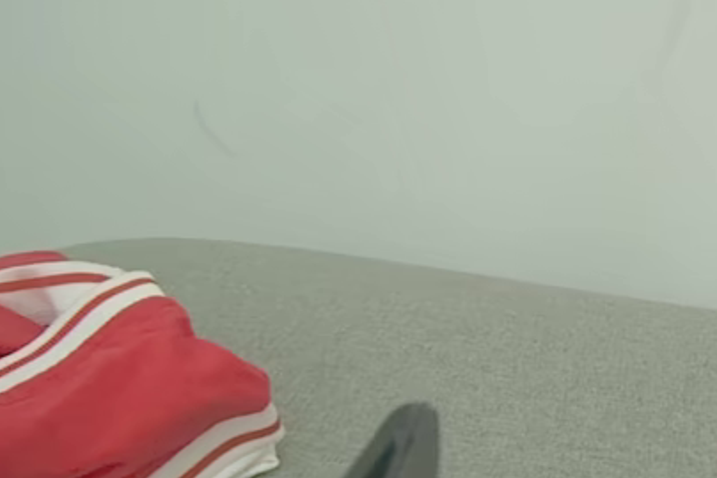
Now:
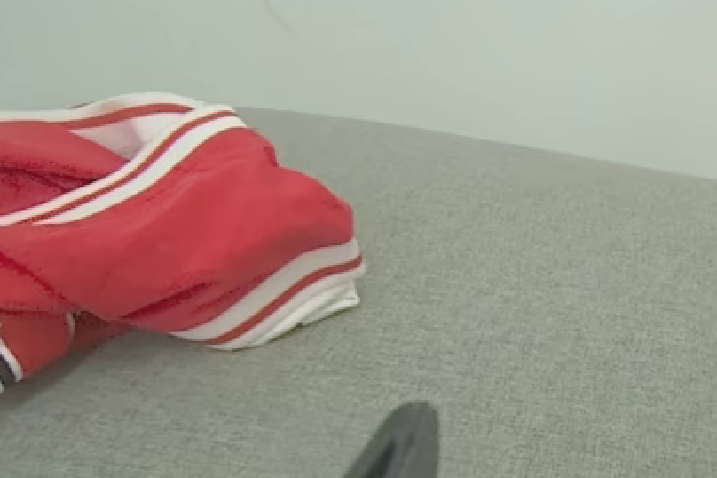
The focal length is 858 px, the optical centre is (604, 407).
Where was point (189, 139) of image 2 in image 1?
[102, 312]
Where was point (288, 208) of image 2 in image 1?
[200, 383]
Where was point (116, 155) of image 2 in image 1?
[28, 323]
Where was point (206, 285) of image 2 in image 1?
[113, 465]
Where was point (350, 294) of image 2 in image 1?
[269, 456]
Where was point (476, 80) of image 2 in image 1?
[416, 201]
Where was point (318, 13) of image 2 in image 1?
[259, 139]
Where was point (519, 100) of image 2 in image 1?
[459, 219]
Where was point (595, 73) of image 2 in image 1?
[533, 193]
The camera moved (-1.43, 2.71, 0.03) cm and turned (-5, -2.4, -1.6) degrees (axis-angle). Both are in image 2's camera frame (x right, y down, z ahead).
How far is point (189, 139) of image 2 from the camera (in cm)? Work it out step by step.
Match in image 1: (102, 312)
Lens distortion: too large to triangulate
Estimated depth ≈ 27.6 cm
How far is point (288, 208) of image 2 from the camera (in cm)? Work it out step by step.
Match in image 1: (200, 383)
Lens distortion: small
Without the rotation = (200, 383) rotated by (5, 2.4, 1.6) degrees = (242, 298)
Disparity in y = 298 − 208 = 90 px
Pixels from centre = 298 − 407 = -109 px
Depth = (focal length × move down − pixels from centre × move ahead) ÷ disparity = (858 × 2.71 − (-109) × 0.03) ÷ 90 = (2325.18 − (-3.27)) ÷ 90 = 2328.45 ÷ 90 = 25.9 cm
